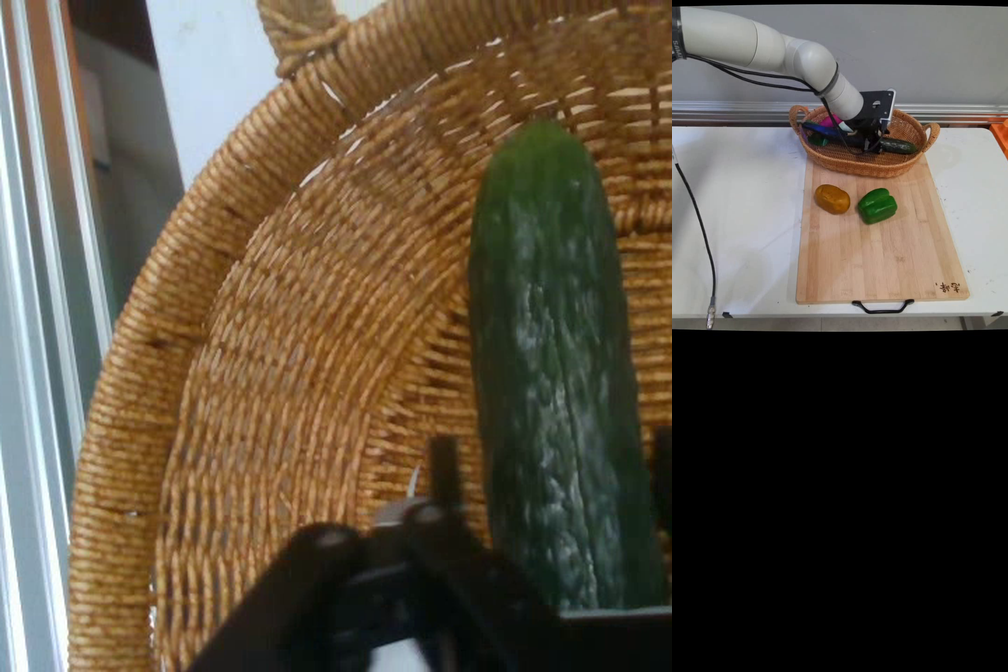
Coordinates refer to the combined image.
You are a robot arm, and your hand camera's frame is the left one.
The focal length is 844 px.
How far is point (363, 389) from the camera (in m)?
0.243
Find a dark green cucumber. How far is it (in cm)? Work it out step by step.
Position in the image: (553, 377)
Opposite edges: (475, 381), (630, 358)
Size in pixels = √((630 - 475)² + (381 - 358)²) = 157 px
Physical size ≈ 3.5 cm
Distance = focal length × physical size / size in pixels = 844 × 3.5 / 157 = 18.8 cm
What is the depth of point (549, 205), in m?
0.190
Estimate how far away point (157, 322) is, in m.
0.214
